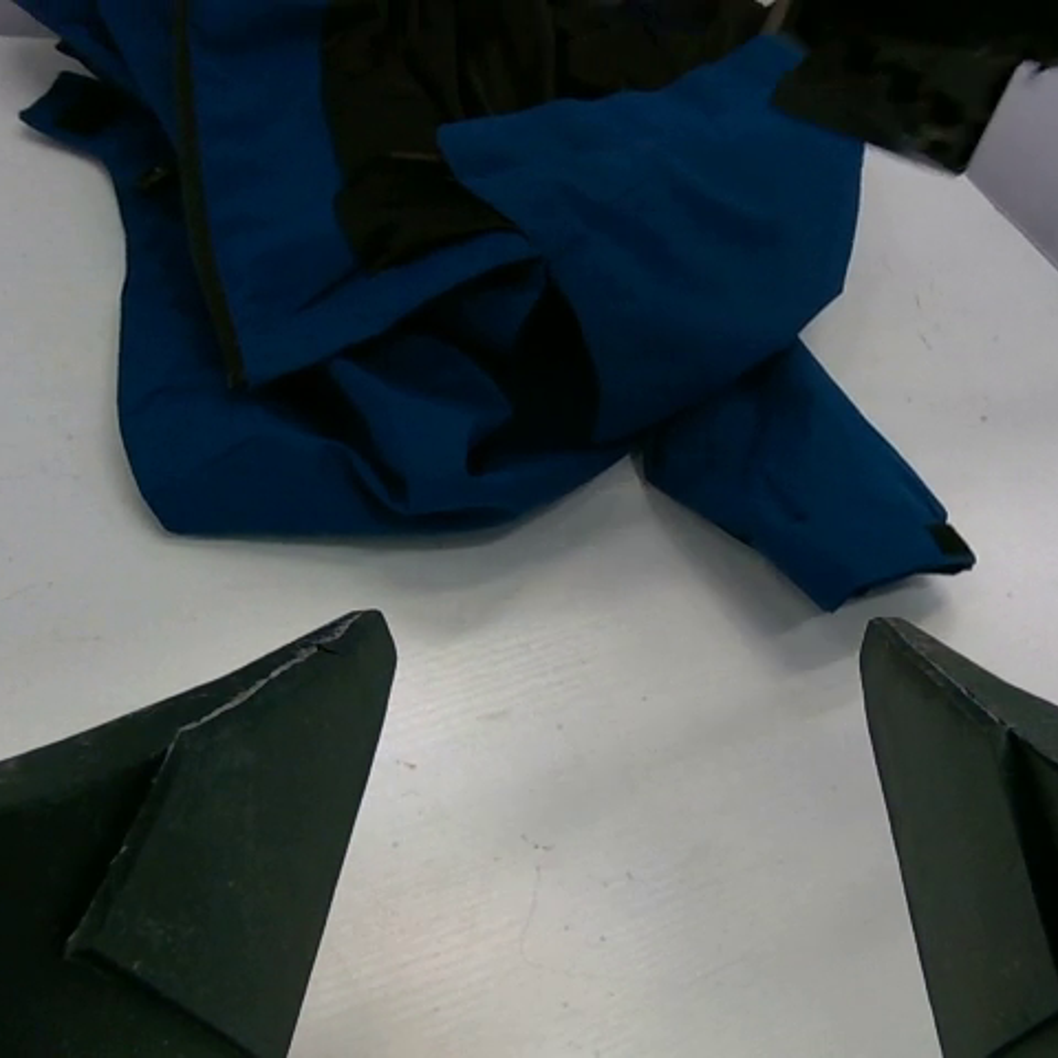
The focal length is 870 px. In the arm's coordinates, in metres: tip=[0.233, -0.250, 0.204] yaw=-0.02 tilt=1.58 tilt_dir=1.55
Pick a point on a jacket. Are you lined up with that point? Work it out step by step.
Jacket: pixel (516, 243)
Where the gripper would land if it went straight down: (473, 932)
Error right in the image ≈ -0.030 m (as if seen from straight overhead; perspective puts the point's pixel right of the landing spot)
Error up in the image ≈ 0.223 m
Image right, in the arm's axes = (cos(yaw), sin(yaw)) = (cos(-0.02), sin(-0.02)) = (1.000, -0.020)
Image up, in the arm's axes = (-sin(yaw), cos(yaw)) = (0.020, 1.000)
Move = error right × image right + error up × image up = -0.030 × (1.000, -0.020) + 0.223 × (0.020, 1.000) = (-0.026, 0.224) m
New position = tip + move = (0.233, -0.250) + (-0.026, 0.224) = (0.207, -0.026) m
Length of the move = √((-0.026)² + 0.224²) = 0.226 m
Lined up (within 0.02 m)? 0.226 ≥ 0.02, so no
